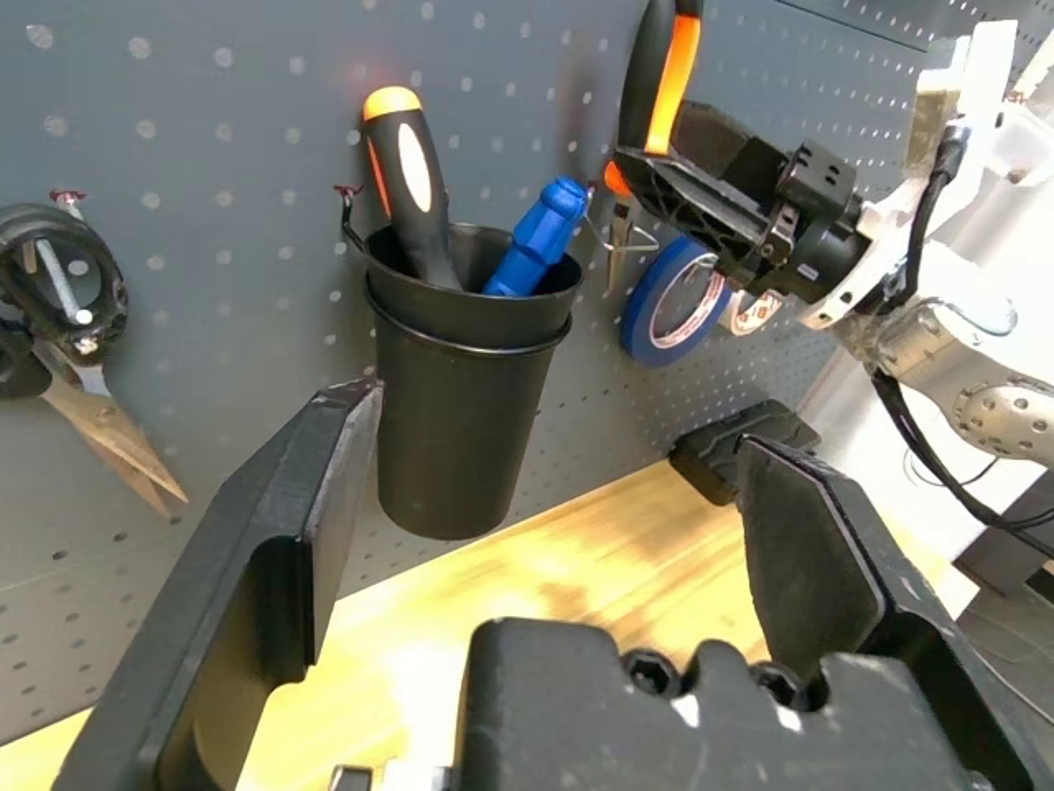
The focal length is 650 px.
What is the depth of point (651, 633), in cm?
51.5
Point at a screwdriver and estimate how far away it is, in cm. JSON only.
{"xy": [404, 157], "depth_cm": 24.2}
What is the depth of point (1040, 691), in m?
1.41
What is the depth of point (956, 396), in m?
0.31
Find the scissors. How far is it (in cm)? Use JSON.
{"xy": [53, 353], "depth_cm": 20.6}
